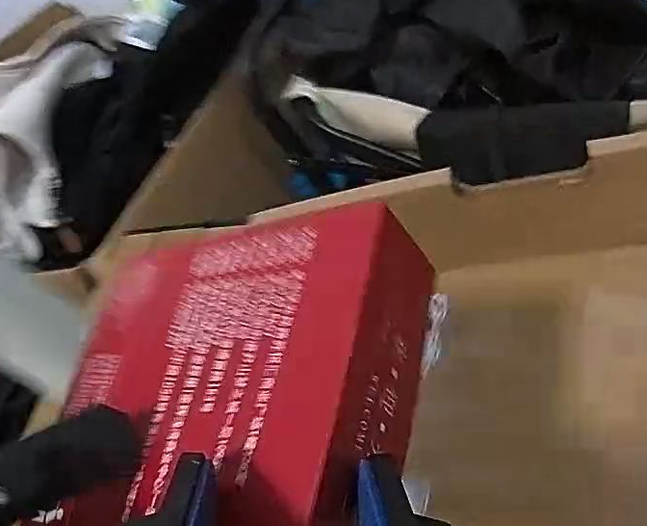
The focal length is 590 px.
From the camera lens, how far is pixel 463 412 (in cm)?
27.1

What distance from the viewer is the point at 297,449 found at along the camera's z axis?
11.7 centimetres

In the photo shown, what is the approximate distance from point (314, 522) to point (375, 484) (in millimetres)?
16

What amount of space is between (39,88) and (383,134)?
0.379m

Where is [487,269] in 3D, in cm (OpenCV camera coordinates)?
(8.9, 0.2, 31.1)

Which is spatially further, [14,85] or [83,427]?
[14,85]

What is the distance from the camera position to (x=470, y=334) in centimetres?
29.6

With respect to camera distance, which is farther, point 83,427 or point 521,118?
point 521,118

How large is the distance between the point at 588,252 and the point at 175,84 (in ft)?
1.496

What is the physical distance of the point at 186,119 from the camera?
0.619 metres

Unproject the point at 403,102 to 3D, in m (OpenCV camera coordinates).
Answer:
(0.064, -0.126, 0.452)

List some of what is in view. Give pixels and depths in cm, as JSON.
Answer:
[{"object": "red box", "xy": [258, 357], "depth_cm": 13.5}, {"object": "open cardboard box", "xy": [634, 396], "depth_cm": 23.2}]

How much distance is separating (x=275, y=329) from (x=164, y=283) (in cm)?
4.8

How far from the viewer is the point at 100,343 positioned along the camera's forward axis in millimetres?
169

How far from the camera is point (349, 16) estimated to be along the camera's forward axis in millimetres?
444

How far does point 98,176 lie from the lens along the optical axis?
0.570 meters

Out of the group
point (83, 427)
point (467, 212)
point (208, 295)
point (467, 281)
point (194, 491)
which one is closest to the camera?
point (194, 491)

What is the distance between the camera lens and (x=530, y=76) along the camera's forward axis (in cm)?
35.5
